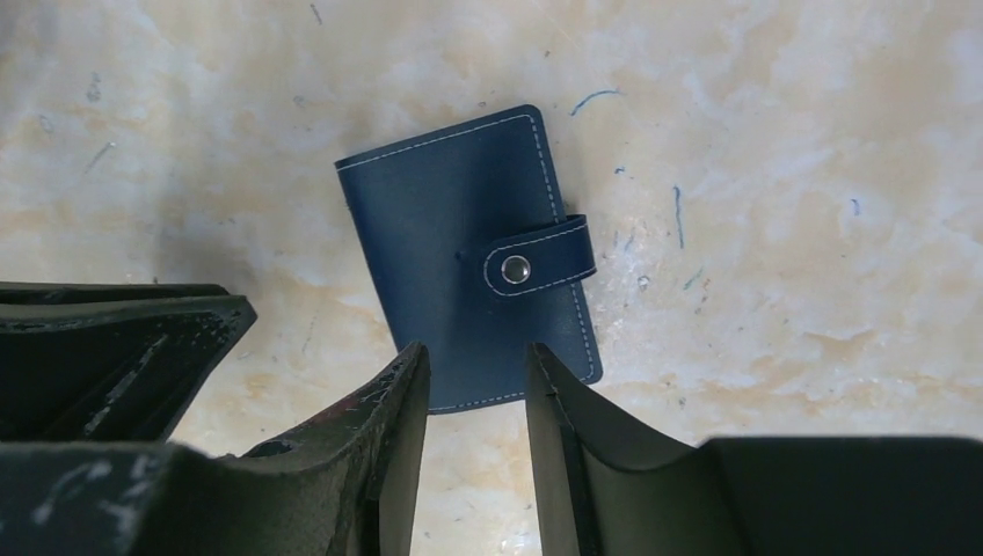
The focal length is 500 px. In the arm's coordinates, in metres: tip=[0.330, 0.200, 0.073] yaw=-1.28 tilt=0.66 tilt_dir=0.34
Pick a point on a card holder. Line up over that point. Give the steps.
Card holder: at (475, 248)
Where the gripper would land: (484, 313)
Error right in the image: about -0.003 m
Error up in the image: about 0.025 m
Image right, in the arm's axes = (cos(yaw), sin(yaw)) = (cos(-1.28), sin(-1.28)) = (0.287, -0.958)
Image up, in the arm's axes = (-sin(yaw), cos(yaw)) = (0.958, 0.287)
Move = error right * image right + error up * image up = -0.003 * (0.287, -0.958) + 0.025 * (0.958, 0.287) = (0.023, 0.010) m
Goal = tip + move = (0.330, 0.200) + (0.023, 0.010) = (0.353, 0.210) m
Length of the move = sqrt(0.023^2 + 0.010^2) = 0.025 m
Lined up already (within 0.02 m)? 0.025 >= 0.02, so no
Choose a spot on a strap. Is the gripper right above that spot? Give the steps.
Strap: at (540, 260)
Where the gripper would land: (484, 313)
Error right in the image: about 0.019 m
Error up in the image: about 0.022 m
Image right, in the arm's axes = (cos(yaw), sin(yaw)) = (cos(-1.28), sin(-1.28)) = (0.287, -0.958)
Image up, in the arm's axes = (-sin(yaw), cos(yaw)) = (0.958, 0.287)
Move = error right * image right + error up * image up = 0.019 * (0.287, -0.958) + 0.022 * (0.958, 0.287) = (0.027, -0.012) m
Goal = tip + move = (0.330, 0.200) + (0.027, -0.012) = (0.357, 0.188) m
Length of the move = sqrt(0.027^2 + (-0.012)^2) = 0.030 m
Lined up (within 0.02 m)? 0.030 >= 0.02, so no
